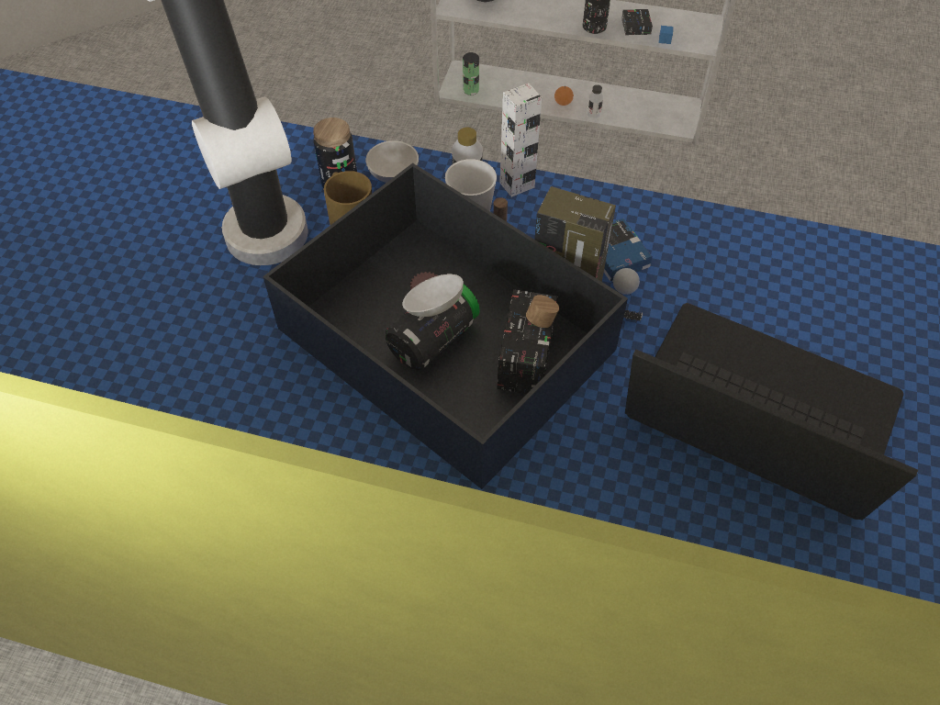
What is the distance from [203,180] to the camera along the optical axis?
1.516 metres

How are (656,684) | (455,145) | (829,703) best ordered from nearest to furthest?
(829,703)
(656,684)
(455,145)

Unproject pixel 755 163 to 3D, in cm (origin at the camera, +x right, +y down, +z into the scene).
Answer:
(88.7, -58.7, 280.0)

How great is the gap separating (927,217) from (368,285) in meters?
2.010

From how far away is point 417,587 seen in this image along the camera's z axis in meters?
0.988

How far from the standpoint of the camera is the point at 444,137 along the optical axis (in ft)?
9.423

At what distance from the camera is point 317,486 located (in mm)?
840

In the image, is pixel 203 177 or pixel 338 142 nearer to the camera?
pixel 338 142

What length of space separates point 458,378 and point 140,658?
36.81 inches

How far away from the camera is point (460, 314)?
127.0 centimetres

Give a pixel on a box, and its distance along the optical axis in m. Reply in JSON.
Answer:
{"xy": [523, 347], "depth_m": 1.222}

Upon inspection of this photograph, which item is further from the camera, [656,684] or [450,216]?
[450,216]

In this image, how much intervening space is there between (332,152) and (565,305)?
0.442 m

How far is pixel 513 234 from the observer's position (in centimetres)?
129.5

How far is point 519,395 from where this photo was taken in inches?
49.77

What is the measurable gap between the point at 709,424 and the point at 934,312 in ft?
1.586

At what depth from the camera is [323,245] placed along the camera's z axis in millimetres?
1298

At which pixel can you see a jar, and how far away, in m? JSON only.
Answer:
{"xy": [430, 331], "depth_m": 1.244}

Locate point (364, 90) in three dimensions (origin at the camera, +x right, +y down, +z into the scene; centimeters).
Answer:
(-35.1, -87.6, 300.6)
